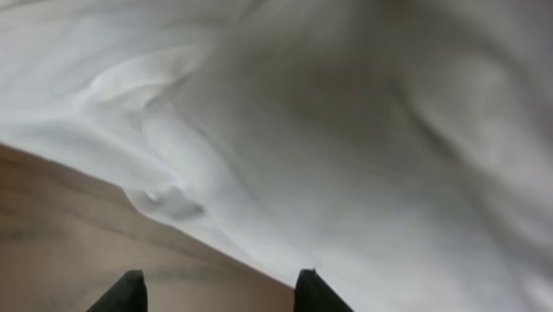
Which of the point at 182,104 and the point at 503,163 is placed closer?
the point at 182,104

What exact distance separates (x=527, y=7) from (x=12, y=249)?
24.5 centimetres

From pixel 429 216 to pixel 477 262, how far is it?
0.03 m

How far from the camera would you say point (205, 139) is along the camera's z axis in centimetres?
17.4

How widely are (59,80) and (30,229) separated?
68mm

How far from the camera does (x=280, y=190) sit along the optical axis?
18.3 cm

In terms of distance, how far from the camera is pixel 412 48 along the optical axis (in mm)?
181

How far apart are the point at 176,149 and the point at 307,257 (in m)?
0.07

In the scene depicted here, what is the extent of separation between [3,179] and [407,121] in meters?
0.18

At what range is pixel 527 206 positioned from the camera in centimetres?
19.8

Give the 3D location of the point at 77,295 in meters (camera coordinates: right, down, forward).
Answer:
(-0.091, 0.064, 0.180)

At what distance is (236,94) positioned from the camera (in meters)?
0.17

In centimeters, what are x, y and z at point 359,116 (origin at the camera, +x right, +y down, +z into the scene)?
(3.5, -1.7, 18.2)

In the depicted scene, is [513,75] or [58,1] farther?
[513,75]

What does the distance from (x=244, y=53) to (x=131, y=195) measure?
0.257 feet

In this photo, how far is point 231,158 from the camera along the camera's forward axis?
17.7cm

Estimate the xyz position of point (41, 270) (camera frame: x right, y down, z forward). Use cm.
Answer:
(-10.6, 5.2, 17.6)

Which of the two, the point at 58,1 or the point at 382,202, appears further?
the point at 382,202

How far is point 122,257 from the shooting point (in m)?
0.18

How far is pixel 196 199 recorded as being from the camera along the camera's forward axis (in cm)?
17.9

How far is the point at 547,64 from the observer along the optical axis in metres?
0.19
